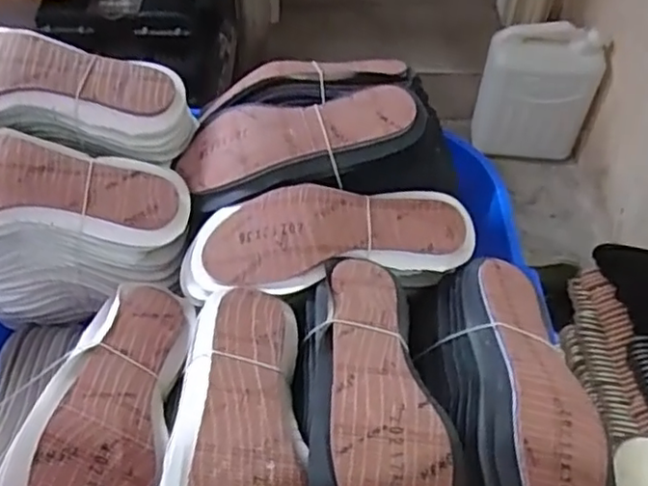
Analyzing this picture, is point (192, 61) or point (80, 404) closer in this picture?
point (80, 404)

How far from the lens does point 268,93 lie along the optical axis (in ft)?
1.988

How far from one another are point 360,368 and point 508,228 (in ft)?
0.824

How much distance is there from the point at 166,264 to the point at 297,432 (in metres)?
0.216

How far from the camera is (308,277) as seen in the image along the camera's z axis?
506mm

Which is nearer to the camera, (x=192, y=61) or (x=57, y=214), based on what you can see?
(x=57, y=214)

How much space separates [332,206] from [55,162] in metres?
0.224

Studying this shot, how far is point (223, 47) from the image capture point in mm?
1396

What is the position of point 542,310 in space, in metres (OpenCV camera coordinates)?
(0.181, 0.056, 0.534)

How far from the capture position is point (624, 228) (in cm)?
138.3

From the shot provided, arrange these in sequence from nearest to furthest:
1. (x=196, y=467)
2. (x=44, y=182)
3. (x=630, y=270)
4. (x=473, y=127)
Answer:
(x=196, y=467) → (x=44, y=182) → (x=630, y=270) → (x=473, y=127)

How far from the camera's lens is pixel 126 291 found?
51.6 cm

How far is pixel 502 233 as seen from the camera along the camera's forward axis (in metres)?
0.622

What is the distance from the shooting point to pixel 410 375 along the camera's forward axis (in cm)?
44.3

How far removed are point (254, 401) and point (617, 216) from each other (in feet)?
3.970

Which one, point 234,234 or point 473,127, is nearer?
point 234,234

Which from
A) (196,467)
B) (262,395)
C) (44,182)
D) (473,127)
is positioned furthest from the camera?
(473,127)

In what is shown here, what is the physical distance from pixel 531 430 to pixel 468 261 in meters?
0.168

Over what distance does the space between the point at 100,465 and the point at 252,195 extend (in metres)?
0.239

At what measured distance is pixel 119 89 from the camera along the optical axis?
21.35 inches

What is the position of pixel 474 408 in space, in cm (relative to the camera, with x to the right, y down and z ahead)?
(10.3, 11.3, 44.1)

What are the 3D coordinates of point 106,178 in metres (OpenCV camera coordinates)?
(-0.179, -0.053, 0.531)

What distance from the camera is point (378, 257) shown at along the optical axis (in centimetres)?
53.5
